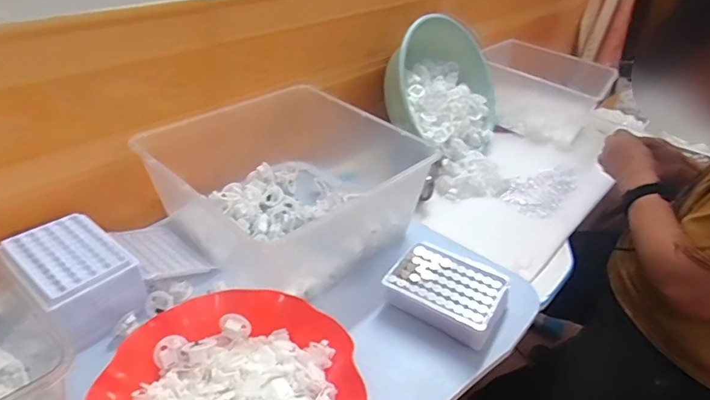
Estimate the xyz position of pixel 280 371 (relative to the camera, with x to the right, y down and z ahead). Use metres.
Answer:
(-0.070, 0.162, 0.469)

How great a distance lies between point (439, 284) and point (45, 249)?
1.452ft

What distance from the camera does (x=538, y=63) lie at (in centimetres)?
128.9

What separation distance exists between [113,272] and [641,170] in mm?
800

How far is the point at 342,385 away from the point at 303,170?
43.7 cm

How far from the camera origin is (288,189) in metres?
0.776

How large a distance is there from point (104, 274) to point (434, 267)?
0.370 m

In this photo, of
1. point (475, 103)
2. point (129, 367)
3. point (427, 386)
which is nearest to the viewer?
point (129, 367)

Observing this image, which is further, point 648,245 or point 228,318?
point 648,245

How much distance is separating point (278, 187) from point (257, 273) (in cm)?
18.2

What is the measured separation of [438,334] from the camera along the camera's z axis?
56.3 cm

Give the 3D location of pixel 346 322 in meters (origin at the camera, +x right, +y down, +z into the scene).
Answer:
(-0.011, 0.159, 0.637)

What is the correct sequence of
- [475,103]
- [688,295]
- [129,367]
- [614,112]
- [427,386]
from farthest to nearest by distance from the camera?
[614,112] > [475,103] > [688,295] > [427,386] > [129,367]

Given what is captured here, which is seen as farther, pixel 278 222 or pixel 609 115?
pixel 609 115

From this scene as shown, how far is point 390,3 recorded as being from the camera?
110.4 centimetres

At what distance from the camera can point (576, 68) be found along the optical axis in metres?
1.227

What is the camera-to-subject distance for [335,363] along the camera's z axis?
48.5cm

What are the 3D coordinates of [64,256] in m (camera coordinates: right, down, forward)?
(-0.313, 0.061, 0.539)

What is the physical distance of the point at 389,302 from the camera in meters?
0.592

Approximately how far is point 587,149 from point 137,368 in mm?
1026

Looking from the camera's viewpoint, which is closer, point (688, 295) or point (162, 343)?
point (162, 343)

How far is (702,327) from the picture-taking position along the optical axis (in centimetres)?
67.8

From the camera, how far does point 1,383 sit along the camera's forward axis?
0.431 meters
